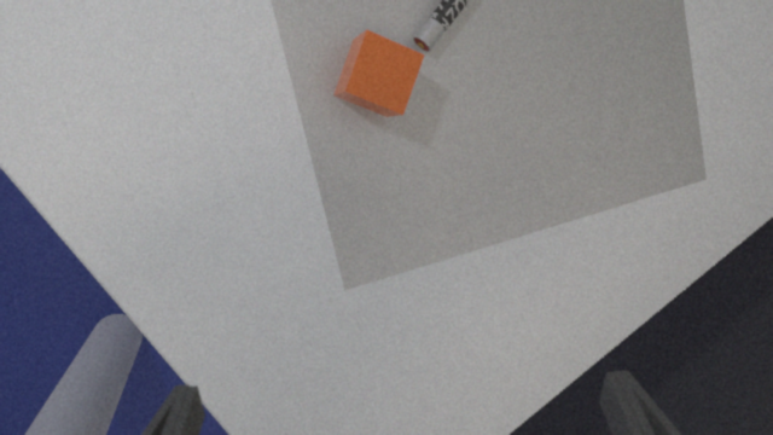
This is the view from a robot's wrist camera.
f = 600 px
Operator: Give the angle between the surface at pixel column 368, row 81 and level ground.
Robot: 0 deg.
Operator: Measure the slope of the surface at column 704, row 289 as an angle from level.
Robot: 90 deg.
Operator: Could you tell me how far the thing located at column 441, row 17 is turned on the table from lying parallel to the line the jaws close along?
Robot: 49 deg.
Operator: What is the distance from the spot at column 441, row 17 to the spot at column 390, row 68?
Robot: 6cm.
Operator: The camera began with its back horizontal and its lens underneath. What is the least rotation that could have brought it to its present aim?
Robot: 17 deg.
